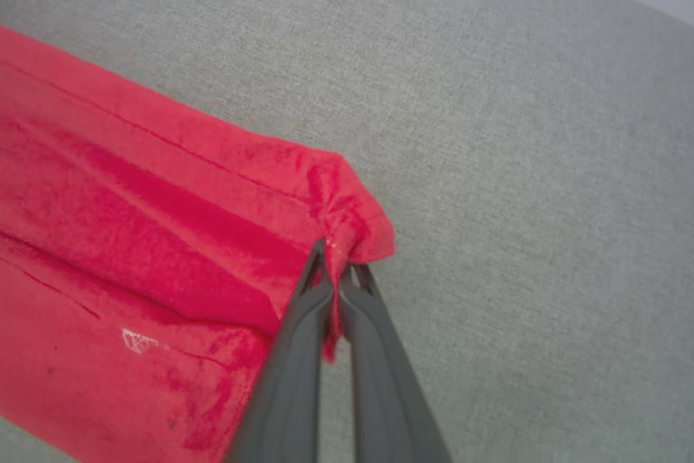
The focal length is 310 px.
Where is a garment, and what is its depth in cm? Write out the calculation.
Location: (126, 219)
Opposite edges: (38, 436), (167, 99)
Size in the image = sqrt((167 - 38)^2 + (436 - 99)^2) = 361 px
Real size ≈ 18.7 cm
Depth = focal length * real size / size in the image = 310 * 18.7 / 361 = 16.1 cm
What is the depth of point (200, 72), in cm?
18.7
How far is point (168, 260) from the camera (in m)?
0.160
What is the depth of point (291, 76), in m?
0.188
